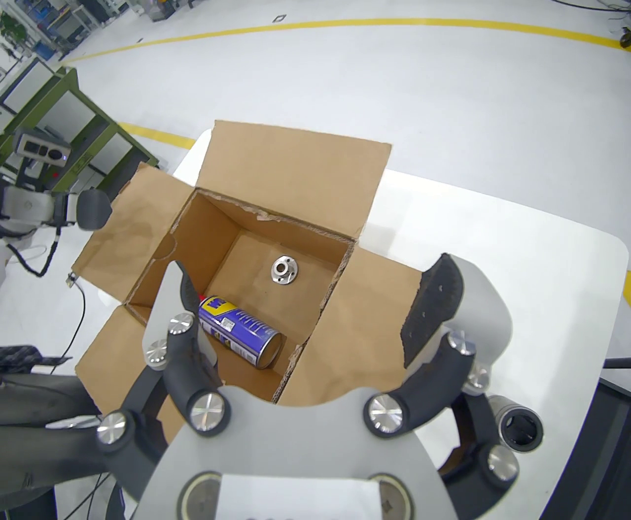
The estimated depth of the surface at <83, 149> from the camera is 1.30 m.
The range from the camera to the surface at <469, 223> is 0.39 m.
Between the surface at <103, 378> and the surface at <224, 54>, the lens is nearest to the surface at <103, 378>.
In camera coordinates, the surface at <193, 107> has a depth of 1.96 m.
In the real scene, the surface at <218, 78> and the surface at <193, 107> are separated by 0.36 m, point to point.
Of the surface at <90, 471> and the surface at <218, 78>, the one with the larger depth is the surface at <218, 78>.
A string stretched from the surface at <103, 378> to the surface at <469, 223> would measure 0.62 m.
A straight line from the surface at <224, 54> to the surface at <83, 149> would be 1.61 m long.
